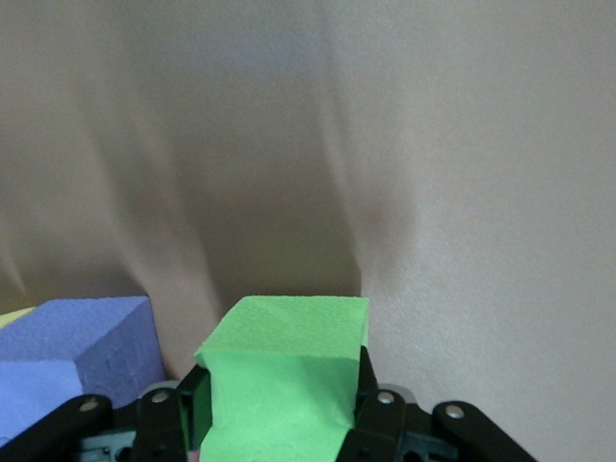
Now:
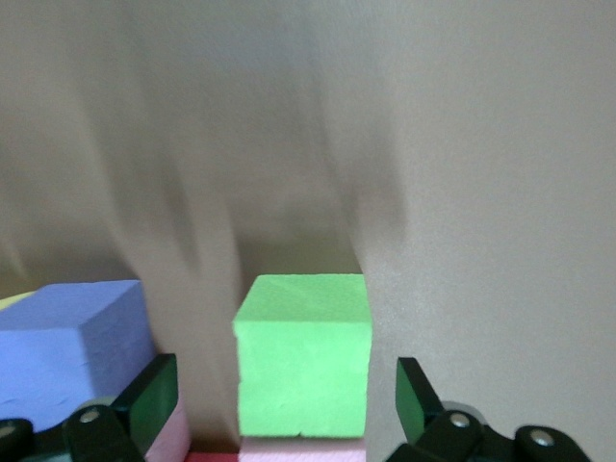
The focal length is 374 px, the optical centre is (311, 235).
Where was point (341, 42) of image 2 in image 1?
[377, 23]
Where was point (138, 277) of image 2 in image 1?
[146, 293]
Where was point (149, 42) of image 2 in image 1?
[154, 29]
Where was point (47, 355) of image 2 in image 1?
[41, 390]
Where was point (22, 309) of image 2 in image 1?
[17, 332]
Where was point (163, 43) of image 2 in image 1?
[169, 30]
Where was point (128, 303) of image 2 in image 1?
[134, 325]
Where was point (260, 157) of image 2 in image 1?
[281, 160]
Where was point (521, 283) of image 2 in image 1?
[588, 307]
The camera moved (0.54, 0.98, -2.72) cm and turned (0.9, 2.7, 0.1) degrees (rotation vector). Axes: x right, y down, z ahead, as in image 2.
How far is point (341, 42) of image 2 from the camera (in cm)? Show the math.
In image 1: (377, 23)
Lens distortion: small
With the camera's turn undone = (377, 23) rotated by (-0.9, -2.7, -0.1) degrees = (358, 32)
Disparity in x = 358 - 341 = 17 px
Pixels from centre = 358 - 311 = 47 px
Depth = (focal length * move right - pixels from centre * move ahead) / disparity = (374 * 0.54 - 47 * (-2.72)) / 17 = (201.96 - (-127.84)) / 17 = 329.8 / 17 = 19.4 cm
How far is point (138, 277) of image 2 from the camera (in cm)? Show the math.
In image 1: (146, 293)
Lens distortion: small
With the camera's turn undone = (146, 293) rotated by (-0.9, -2.7, -0.1) degrees = (124, 301)
Disparity in y = 301 - 277 = 24 px
Pixels from centre = 301 - 235 = 66 px
Depth = (focal length * move down - pixels from centre * move ahead) / disparity = (374 * 0.98 - 66 * (-2.72)) / 24 = (366.52 - (-179.52)) / 24 = 546.04 / 24 = 22.8 cm
